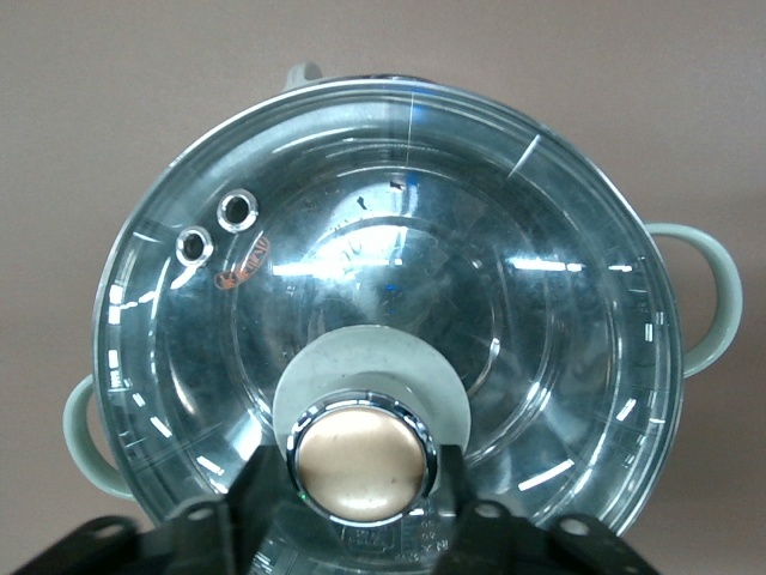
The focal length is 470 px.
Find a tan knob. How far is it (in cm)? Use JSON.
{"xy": [360, 455], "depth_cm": 13.6}
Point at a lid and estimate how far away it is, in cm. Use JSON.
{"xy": [411, 206], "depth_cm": 19.1}
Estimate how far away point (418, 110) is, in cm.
17.1
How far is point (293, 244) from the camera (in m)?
0.20
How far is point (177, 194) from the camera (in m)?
0.18
